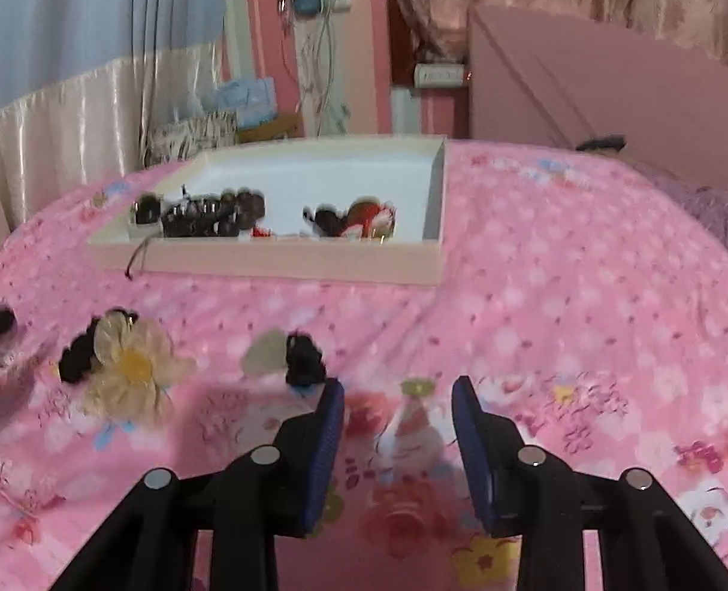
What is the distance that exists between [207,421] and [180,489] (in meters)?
0.11

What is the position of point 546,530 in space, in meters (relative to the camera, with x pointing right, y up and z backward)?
(0.032, -0.043, -0.051)

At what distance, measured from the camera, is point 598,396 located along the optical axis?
15.1 cm

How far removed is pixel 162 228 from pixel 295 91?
3.105 feet

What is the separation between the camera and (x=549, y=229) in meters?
0.27

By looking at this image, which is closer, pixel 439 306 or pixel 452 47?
pixel 439 306

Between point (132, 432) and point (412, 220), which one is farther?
point (412, 220)

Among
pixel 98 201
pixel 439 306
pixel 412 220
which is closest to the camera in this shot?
pixel 439 306

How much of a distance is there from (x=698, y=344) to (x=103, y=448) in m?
0.35

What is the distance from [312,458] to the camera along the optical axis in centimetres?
7.9

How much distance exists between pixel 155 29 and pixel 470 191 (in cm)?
87.6

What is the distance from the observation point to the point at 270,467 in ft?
0.24

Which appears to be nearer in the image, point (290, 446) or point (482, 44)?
point (290, 446)

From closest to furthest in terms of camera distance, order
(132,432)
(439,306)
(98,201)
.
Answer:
(132,432)
(439,306)
(98,201)

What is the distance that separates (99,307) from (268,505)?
0.28 meters

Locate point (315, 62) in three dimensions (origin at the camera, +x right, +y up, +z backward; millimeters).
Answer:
(-164, 718, -976)

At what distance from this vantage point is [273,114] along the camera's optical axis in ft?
3.34

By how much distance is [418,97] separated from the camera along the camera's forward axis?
3.303 ft

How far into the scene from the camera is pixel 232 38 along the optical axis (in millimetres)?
941

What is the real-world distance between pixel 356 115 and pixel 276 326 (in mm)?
1024

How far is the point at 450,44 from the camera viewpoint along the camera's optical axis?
88.9cm

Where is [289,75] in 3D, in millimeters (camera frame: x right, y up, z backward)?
(-252, 698, -1015)

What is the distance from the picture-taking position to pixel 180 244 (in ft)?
0.84
